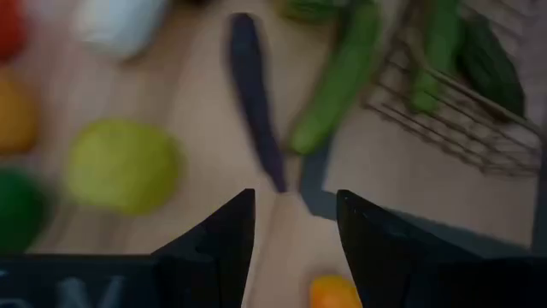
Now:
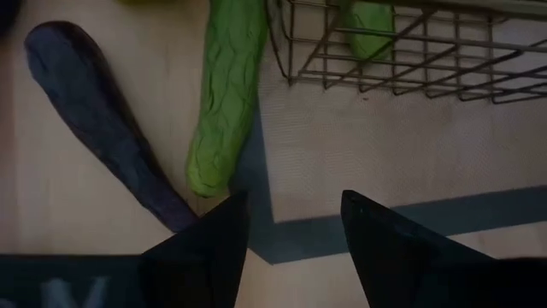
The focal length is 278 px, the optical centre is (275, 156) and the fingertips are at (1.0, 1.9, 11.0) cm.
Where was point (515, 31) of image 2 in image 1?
[519, 132]
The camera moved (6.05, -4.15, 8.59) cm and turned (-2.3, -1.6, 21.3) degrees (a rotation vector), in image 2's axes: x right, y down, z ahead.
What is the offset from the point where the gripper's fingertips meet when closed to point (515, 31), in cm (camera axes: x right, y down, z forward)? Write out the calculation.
In image 1: (519, 132)
Lens distortion: small, but there's too little parallax to triangulate reliably
Depth by eye: about 21.7 cm
Right of the camera: about 19.0 cm
Down from the camera: about -9.9 cm
From the fingertips = (right, down, depth) - fingertips = (19.0, -9.9, 21.7) - (1.0, 1.9, 11.0) = (18.0, -11.8, 10.7) cm
Between the fingers? no
